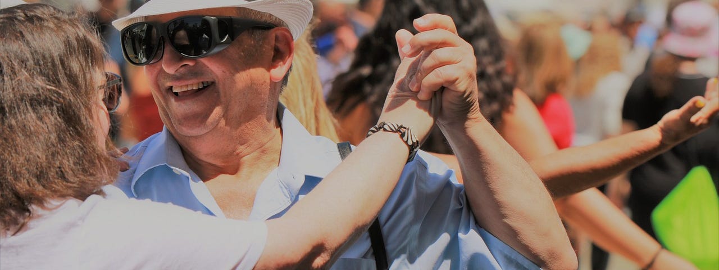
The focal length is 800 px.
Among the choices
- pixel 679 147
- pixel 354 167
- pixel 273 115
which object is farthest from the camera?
pixel 679 147

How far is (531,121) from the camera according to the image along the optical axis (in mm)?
3477

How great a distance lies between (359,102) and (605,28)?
8.78 metres

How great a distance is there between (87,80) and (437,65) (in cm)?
81

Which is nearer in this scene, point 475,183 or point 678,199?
point 475,183

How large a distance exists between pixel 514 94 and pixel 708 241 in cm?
103

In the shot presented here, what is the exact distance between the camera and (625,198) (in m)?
7.94

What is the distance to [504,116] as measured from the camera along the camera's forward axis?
3545 mm

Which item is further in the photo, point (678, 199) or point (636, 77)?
point (636, 77)

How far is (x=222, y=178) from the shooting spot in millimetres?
2277

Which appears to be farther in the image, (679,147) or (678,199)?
(679,147)

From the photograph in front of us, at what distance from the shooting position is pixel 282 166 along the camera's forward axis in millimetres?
2189

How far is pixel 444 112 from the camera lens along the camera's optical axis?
6.59ft

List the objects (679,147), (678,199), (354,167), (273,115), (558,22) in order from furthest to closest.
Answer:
(558,22), (679,147), (678,199), (273,115), (354,167)

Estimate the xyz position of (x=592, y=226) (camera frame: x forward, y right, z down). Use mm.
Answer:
(3238, 949, 371)

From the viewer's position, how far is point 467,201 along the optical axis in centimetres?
210

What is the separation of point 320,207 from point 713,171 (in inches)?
144

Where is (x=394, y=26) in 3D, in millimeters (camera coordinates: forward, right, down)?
(3730, 162, -509)

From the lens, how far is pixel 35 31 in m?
1.72

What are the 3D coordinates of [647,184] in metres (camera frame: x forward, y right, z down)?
(5.05, 1.83, 0.31)

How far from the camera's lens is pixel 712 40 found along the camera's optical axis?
5062 millimetres

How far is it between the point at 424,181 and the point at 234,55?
0.62m

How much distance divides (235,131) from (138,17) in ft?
1.34
